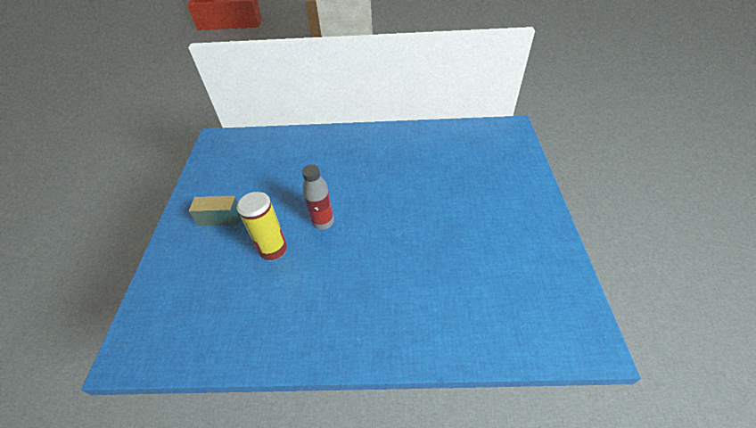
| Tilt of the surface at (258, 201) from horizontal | 0° |
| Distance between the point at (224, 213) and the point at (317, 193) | 20.2cm |
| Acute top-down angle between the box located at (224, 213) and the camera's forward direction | 87° |
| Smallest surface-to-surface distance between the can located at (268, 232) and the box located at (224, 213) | 7.7cm |
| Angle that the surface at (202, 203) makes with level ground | 0° |
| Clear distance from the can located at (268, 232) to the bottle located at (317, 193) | 6.1cm |
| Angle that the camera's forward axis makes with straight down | 40° |
